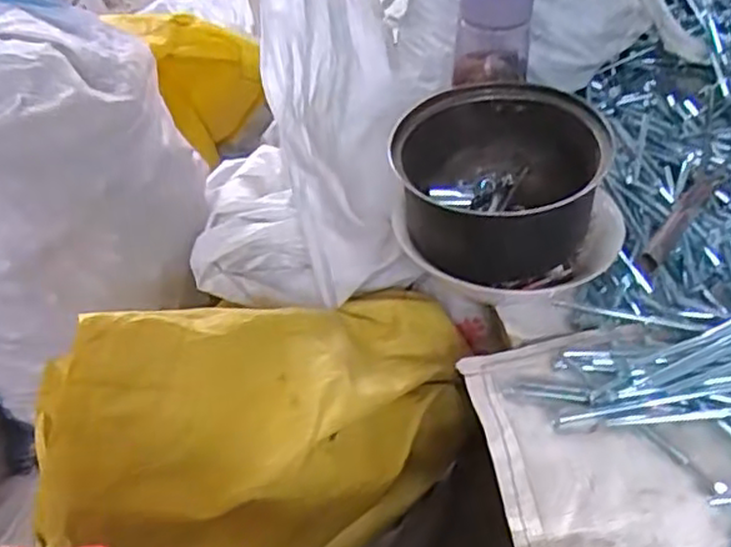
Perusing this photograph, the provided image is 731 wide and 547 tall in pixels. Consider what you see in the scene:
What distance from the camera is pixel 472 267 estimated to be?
1.825 ft

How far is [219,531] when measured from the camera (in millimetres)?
492

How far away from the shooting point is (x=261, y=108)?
1.038 m

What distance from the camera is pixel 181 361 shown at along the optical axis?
47.8cm

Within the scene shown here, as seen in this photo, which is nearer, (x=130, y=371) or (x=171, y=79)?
(x=130, y=371)

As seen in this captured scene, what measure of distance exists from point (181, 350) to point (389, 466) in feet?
0.613

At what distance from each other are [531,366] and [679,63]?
575 millimetres

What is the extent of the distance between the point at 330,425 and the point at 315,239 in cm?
20.4

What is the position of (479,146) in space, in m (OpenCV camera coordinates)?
(0.109, -0.121, 0.672)

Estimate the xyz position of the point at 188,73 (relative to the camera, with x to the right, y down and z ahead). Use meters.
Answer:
(-0.235, -0.266, 0.933)

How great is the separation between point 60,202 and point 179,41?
1.353ft

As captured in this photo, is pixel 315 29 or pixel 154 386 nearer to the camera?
pixel 154 386

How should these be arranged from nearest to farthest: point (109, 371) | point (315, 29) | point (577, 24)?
point (109, 371), point (315, 29), point (577, 24)

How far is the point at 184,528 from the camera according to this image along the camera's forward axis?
1.586 ft

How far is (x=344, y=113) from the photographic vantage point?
27.55 inches

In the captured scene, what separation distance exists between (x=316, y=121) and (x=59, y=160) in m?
0.240

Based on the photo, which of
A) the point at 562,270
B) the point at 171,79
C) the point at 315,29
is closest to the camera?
the point at 562,270

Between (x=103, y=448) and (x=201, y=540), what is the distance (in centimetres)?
9.5

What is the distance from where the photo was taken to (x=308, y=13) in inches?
26.20

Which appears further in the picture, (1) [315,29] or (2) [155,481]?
(1) [315,29]

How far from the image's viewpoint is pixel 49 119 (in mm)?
535

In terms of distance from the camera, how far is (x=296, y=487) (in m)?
0.502

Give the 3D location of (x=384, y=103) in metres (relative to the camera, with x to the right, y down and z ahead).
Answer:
(0.019, -0.173, 0.713)
